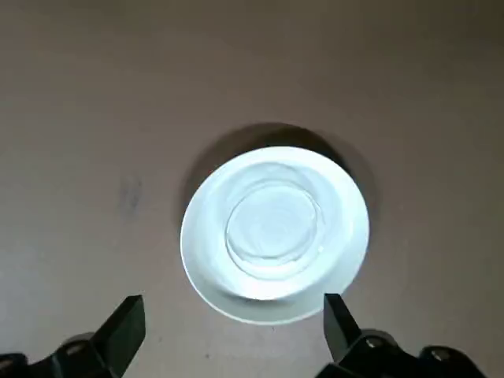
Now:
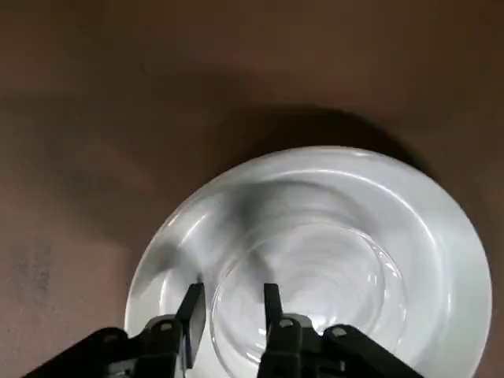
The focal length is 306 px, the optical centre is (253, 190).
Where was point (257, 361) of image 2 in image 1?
[244, 259]
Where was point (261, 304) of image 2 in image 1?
[250, 227]
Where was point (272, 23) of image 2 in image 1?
[269, 79]
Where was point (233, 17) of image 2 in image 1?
[250, 74]
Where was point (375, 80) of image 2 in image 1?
[320, 112]
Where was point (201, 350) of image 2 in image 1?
[215, 250]
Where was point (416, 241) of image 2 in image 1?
[335, 199]
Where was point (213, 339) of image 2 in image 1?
[226, 243]
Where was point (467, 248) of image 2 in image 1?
[359, 204]
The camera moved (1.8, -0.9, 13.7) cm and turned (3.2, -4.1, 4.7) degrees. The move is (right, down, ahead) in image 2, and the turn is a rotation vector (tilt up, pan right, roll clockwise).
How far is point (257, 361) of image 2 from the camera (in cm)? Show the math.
Match in image 1: (244, 259)
Lens distortion: small
Corrected for the turn = (244, 259) rotated by (-3.2, 4.1, -4.7) degrees = (272, 277)
Shift in y = 277 − 361 = -84 px
Pixels from centre = 277 − 190 = 87 px
Depth = (focal length × move down − pixels from centre × move ahead) / shift = (306 × (-0.9) − 87 × 13.7) / (-84) = (-275.4 − 1191.9) / (-84) = -1467.3 / (-84) = 17.5 cm
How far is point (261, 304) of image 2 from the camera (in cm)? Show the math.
Match in image 1: (250, 227)
Lens distortion: small
Corrected for the turn = (250, 227) rotated by (-3.2, 4.1, -4.7) degrees = (276, 244)
Shift in y = 244 − 304 = -60 px
Pixels from centre = 244 − 190 = 54 px
Depth = (focal length × move down − pixels from centre × move ahead) / shift = (306 × (-0.9) − 54 × 13.7) / (-60) = (-275.4 − 739.8) / (-60) = -1015.2 / (-60) = 16.9 cm
